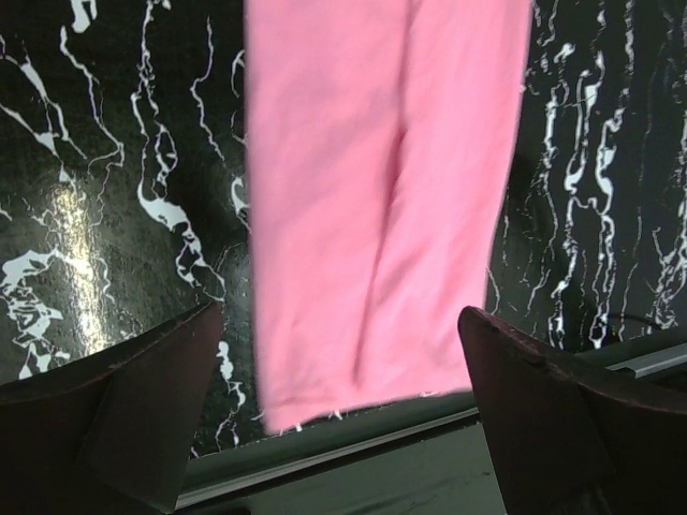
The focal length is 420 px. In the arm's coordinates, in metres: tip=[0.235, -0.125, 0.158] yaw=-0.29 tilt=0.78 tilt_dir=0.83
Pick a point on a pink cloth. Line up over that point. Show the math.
Pink cloth: at (384, 101)
Going straight down, the gripper lands at: (255, 252)
Gap right in the image ≈ 0.091 m
Gap up in the image ≈ 0.102 m
Image right, in the arm's axes = (cos(yaw), sin(yaw)) = (cos(-0.29), sin(-0.29)) = (0.958, -0.286)
Image up, in the arm's axes = (-sin(yaw), cos(yaw)) = (0.286, 0.958)
Move = gap right × image right + gap up × image up = 0.091 × (0.958, -0.286) + 0.102 × (0.286, 0.958) = (0.116, 0.072) m
Goal = tip + move = (0.235, -0.125) + (0.116, 0.072) = (0.351, -0.053) m
Distance to move = √(0.116² + 0.072²) = 0.137 m
Already lined up (within 0.02 m)? 0.137 ≥ 0.02, so no
